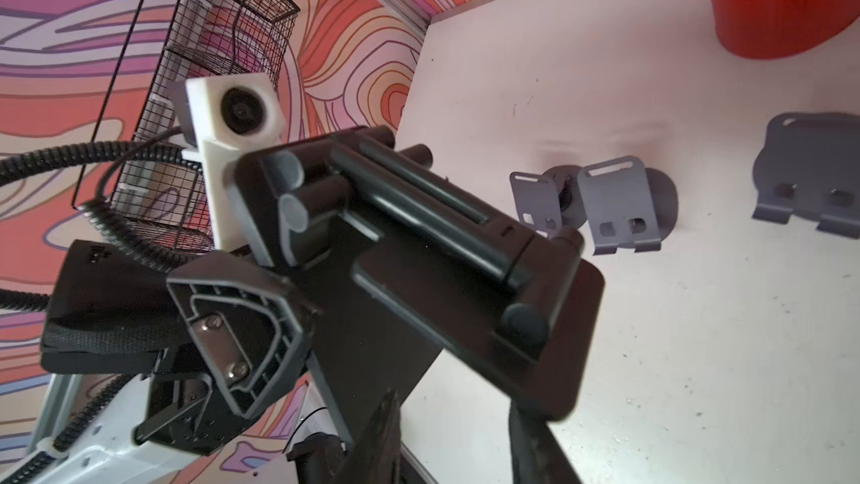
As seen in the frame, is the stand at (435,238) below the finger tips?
No
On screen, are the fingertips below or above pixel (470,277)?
Below
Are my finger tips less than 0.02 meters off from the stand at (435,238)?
No
